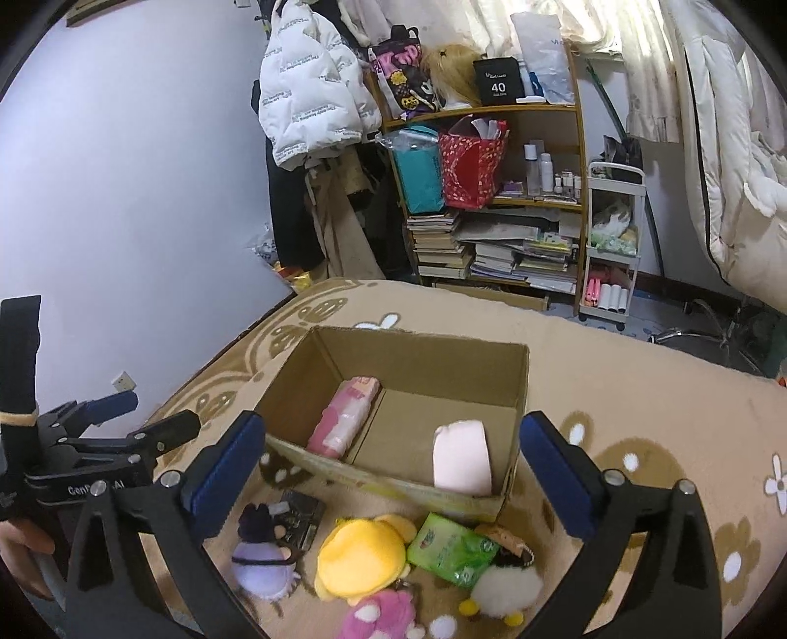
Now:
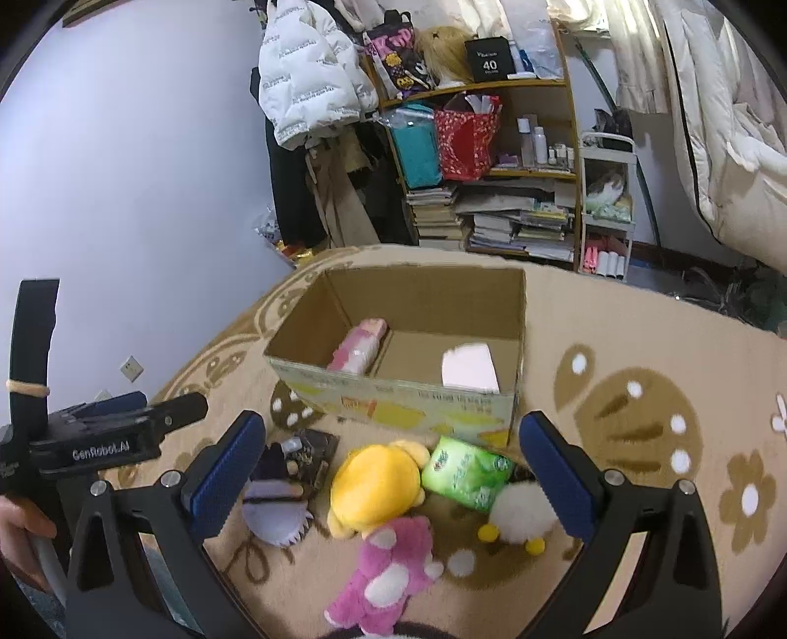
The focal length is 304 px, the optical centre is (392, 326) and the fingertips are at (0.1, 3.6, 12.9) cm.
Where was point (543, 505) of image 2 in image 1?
[524, 587]
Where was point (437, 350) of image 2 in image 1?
[430, 420]
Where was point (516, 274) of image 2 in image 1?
[519, 351]
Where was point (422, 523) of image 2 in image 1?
[406, 598]
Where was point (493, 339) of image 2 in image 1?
[489, 407]
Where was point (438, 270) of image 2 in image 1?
[436, 341]
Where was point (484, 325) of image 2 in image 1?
[481, 393]
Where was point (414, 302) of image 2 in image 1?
[408, 365]
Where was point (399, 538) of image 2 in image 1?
[382, 611]
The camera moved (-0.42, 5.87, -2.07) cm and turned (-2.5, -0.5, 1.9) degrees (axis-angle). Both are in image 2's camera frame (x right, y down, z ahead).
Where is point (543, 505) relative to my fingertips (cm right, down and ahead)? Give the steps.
Same point in image 1: (524, 587)
Lens distortion: too large to triangulate
Depth by eye: about 18.2 cm
Right of the camera: about 11.6 cm
Down from the camera: about 13.7 cm
From the fingertips = (right, down, depth) - fingertips = (11.6, 13.7, 18.2) - (0.1, 3.6, 12.9) = (11.5, 10.1, 5.3) cm
Between the fingers? no
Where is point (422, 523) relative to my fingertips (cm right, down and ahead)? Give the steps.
Same point in image 1: (406, 598)
Lens distortion: too large to triangulate
Depth by eye: about 20.5 cm
Right of the camera: about 2.4 cm
Down from the camera: about 15.8 cm
From the fingertips = (right, down, depth) - fingertips = (2.4, 15.8, 20.5) - (0.1, 3.6, 12.9) = (2.3, 12.2, 7.6) cm
Between the fingers? no
